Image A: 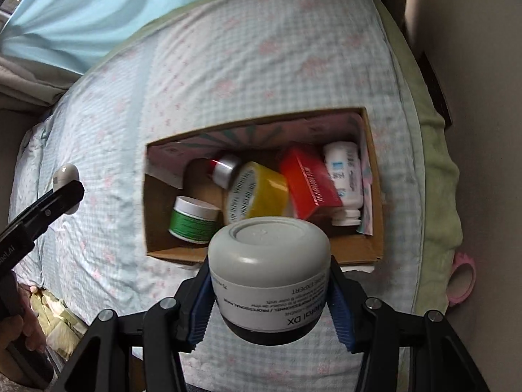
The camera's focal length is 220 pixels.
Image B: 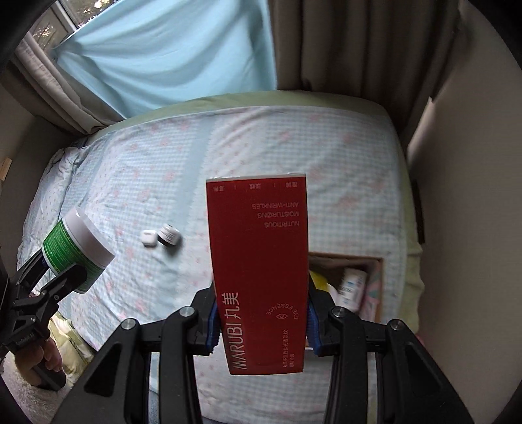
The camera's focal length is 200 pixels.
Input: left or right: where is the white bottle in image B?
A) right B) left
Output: A
